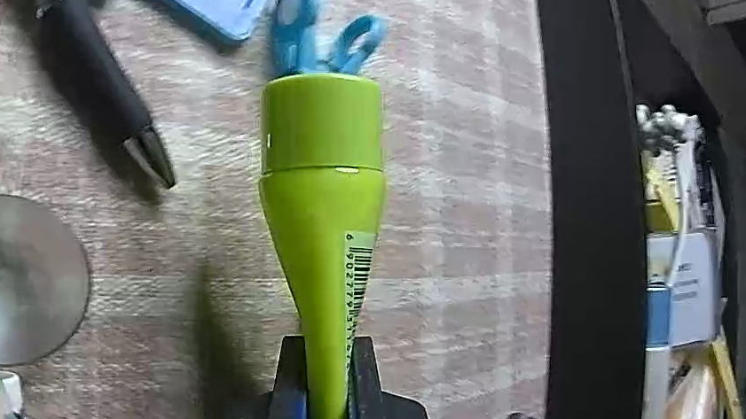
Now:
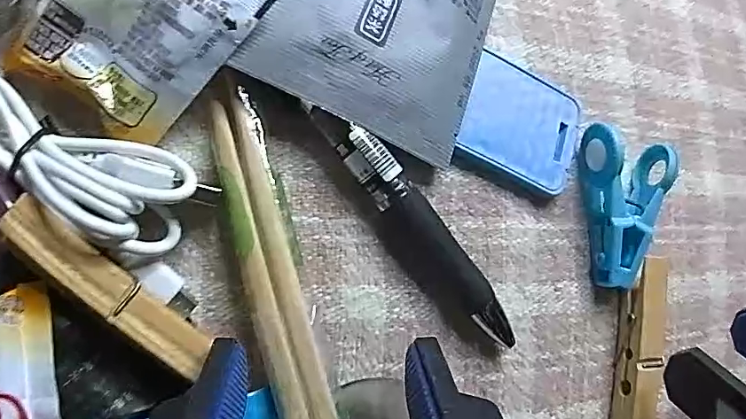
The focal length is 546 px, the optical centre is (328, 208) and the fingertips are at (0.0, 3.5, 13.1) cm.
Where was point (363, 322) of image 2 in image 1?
[3, 137]
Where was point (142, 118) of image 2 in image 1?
out of view
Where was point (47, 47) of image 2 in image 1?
out of view
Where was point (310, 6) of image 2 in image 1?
out of view
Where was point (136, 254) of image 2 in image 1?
out of view
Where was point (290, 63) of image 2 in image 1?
out of view
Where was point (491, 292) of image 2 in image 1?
[151, 125]
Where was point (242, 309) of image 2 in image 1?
out of view
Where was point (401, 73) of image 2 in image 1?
out of view
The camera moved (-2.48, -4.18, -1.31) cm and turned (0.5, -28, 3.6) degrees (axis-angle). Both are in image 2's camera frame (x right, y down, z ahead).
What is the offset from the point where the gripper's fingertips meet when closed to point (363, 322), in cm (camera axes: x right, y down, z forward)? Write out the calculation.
Match in image 1: (3, 137)
Lens distortion: significant, but it mostly cancels in the depth
With the camera's turn undone = (3, 137) rotated by (-0.5, 28, -3.6) degrees = (299, 161)
Disparity in y = 161 - 322 = -161 px
Pixels from centre = 161 - 208 = -47 px
Depth = (focal length * move down - pixels from centre * move ahead) / disparity = (546 * (-4.18) - (-47) * (-1.31)) / (-161) = (-2282.28 - 61.57) / (-161) = -2343.85 / (-161) = 14.6 cm
Right of the camera = (x - centre x) * depth / focal length = (363 - 328) * 14.6 / 546 = 0.9 cm
Down from the camera = (y - centre y) * depth / focal length = (322 - 208) * 14.6 / 546 = 3.0 cm
From the fingertips = (right, down, depth) - fingertips = (0.9, 3.0, 14.6) - (0.0, 3.5, 13.1) = (0.9, -0.5, 1.5) cm
Between the fingers? maybe
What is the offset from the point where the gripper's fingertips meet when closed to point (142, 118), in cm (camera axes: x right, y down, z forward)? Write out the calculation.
Match in image 1: out of view, so can't triangulate
Depth by eye ~ 12.9 cm
Right of the camera ~ -4.6 cm
Down from the camera ~ -2.3 cm
From the fingertips = (right, down, depth) - fingertips = (-4.6, -2.3, 12.9) - (0.0, 3.5, 13.1) = (-4.6, -5.8, -0.2) cm
Between the fingers? no
